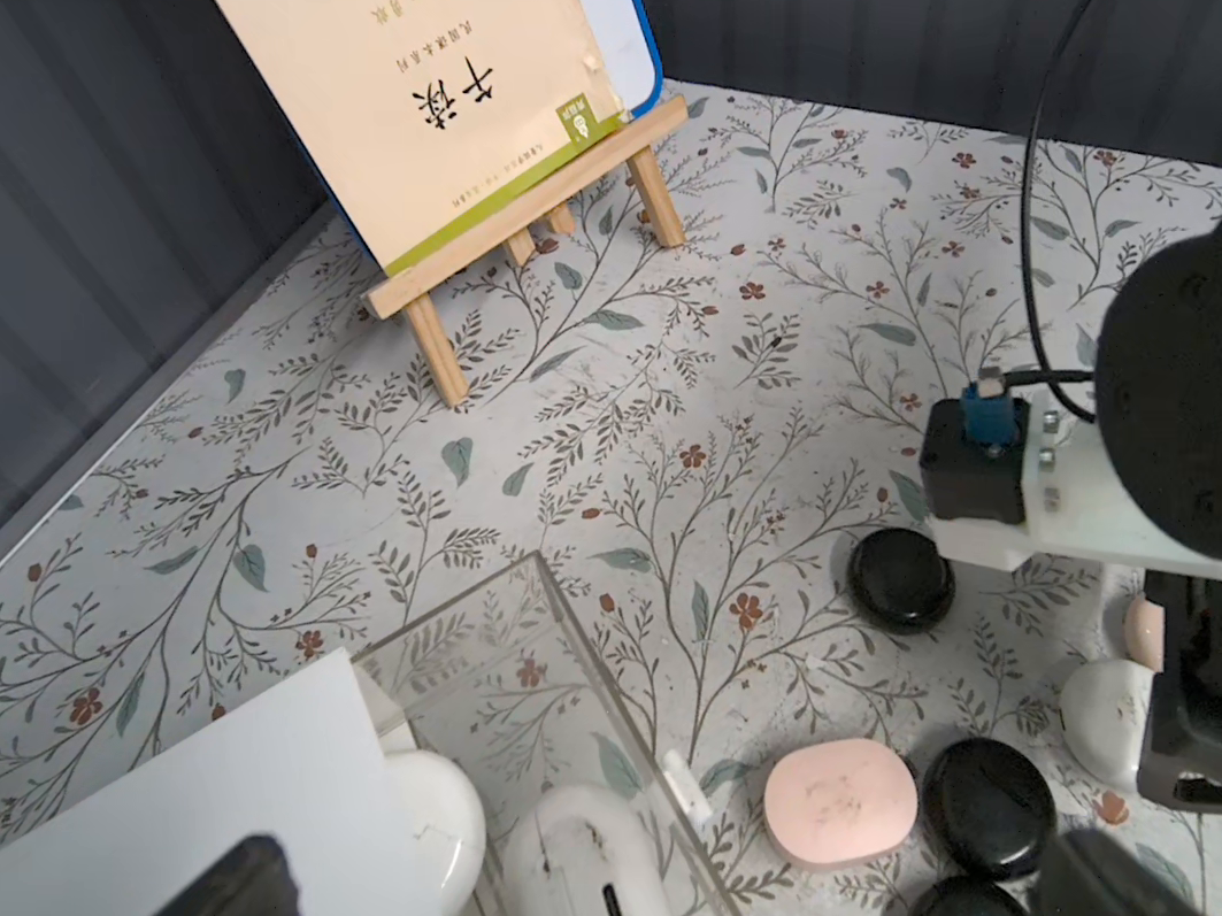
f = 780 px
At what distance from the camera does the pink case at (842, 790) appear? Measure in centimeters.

Around 29.4 cm

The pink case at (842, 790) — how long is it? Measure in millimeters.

Around 58 mm

